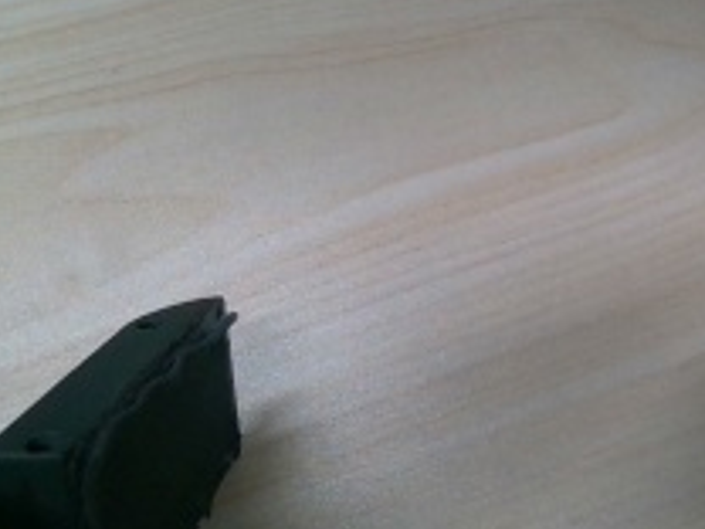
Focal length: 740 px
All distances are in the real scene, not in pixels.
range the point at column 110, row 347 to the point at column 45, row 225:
5.6 cm
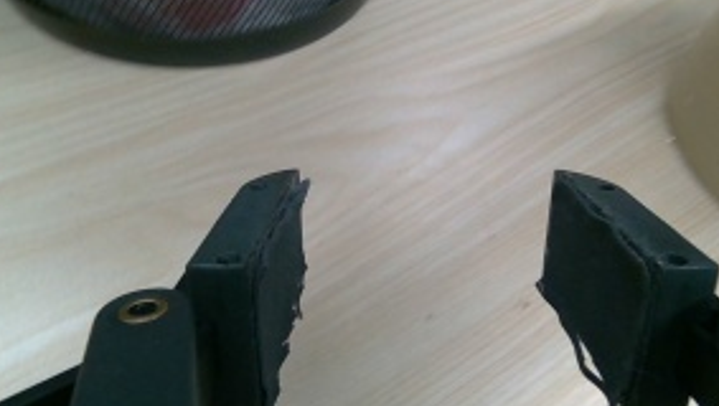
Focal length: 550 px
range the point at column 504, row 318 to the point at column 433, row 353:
2.9 cm
